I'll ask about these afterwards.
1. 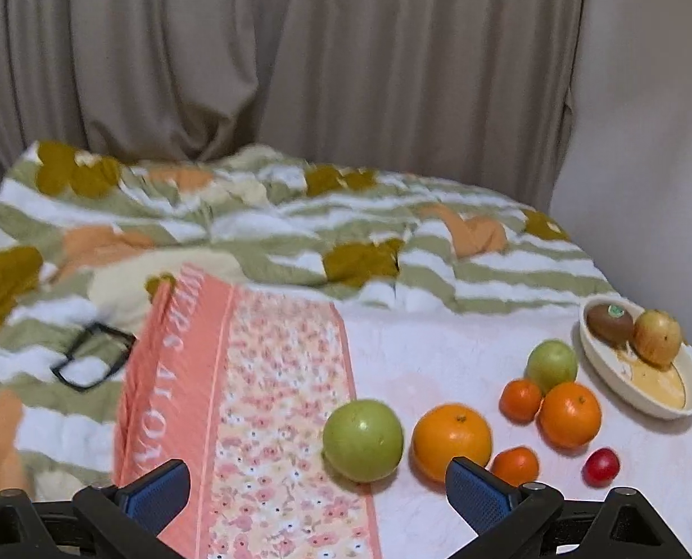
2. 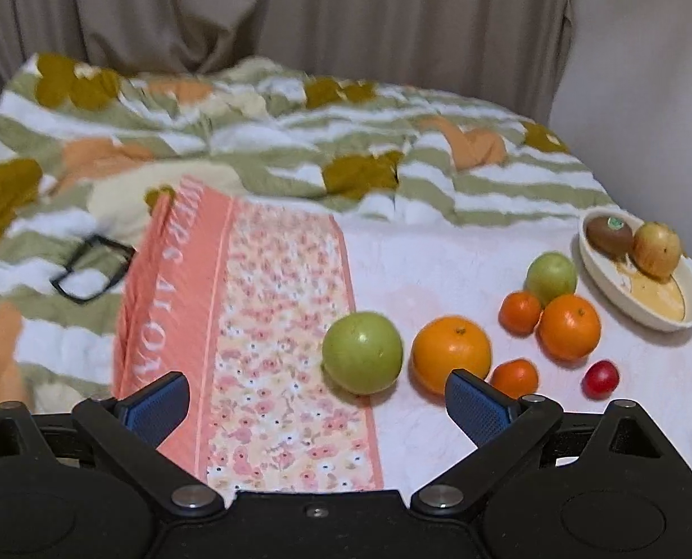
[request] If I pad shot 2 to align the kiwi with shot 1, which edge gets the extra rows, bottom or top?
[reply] top
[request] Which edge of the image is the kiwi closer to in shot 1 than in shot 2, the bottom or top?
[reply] bottom
